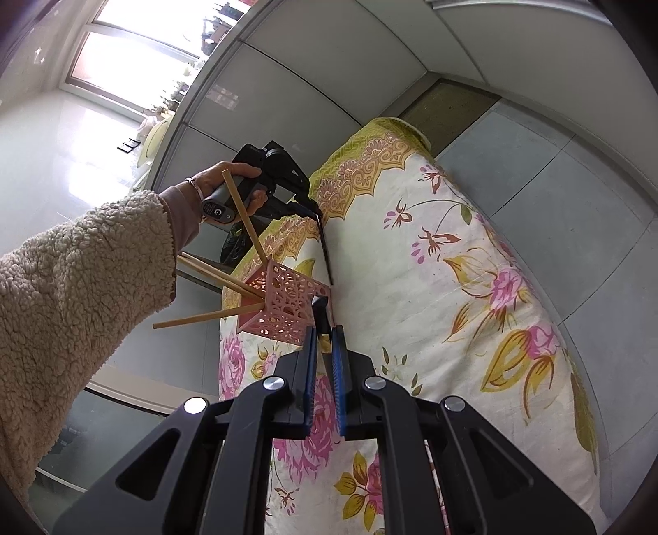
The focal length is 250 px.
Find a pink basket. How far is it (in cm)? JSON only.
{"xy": [286, 315], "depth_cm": 27.2}
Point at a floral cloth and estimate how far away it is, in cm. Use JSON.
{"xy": [430, 296], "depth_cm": 22.4}
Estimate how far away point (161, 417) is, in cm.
45.1
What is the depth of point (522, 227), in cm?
42.6
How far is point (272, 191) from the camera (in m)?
0.374
